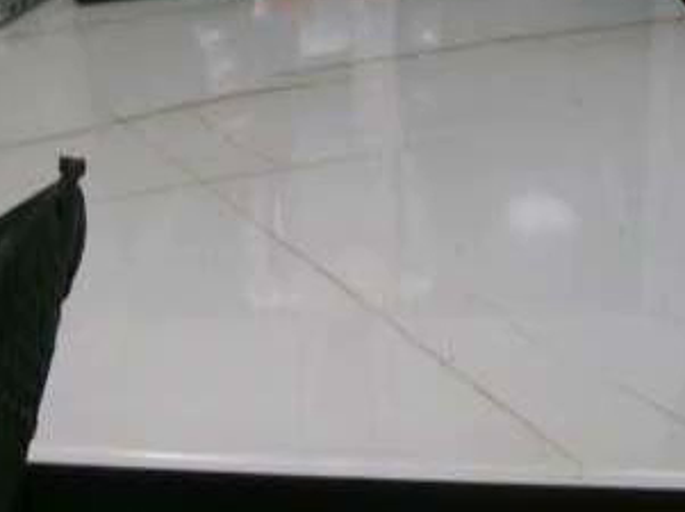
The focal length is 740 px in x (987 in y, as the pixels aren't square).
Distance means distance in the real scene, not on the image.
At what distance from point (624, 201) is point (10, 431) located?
32.8 cm

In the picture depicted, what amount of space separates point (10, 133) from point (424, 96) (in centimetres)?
30.3

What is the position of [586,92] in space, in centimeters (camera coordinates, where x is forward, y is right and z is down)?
(47.2, 15.7, -8.0)

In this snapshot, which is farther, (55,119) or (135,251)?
(55,119)

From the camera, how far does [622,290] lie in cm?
31.0

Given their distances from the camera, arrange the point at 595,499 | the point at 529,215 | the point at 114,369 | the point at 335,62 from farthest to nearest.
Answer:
the point at 335,62, the point at 529,215, the point at 114,369, the point at 595,499

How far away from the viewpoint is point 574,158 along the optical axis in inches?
15.88

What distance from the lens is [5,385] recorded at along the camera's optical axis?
90mm

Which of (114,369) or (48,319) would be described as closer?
(48,319)

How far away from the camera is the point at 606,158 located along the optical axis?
1.310ft

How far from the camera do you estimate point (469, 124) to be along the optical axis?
0.454m

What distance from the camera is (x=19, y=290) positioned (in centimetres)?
9.4

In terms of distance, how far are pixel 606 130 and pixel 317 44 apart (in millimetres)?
267

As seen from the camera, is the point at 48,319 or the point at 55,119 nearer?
the point at 48,319

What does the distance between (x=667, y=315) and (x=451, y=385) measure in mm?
91

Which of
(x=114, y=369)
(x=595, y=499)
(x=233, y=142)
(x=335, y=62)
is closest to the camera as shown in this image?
(x=595, y=499)

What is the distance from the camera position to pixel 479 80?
50.6 cm

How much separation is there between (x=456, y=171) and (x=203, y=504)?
20.6 cm

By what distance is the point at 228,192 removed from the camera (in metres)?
0.418

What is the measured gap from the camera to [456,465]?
0.247 metres

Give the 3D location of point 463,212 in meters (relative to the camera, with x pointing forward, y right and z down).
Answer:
(0.373, 0.061, -0.017)

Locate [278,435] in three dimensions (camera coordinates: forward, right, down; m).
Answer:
(0.265, -0.023, 0.048)

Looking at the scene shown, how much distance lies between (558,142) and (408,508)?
9.01 inches
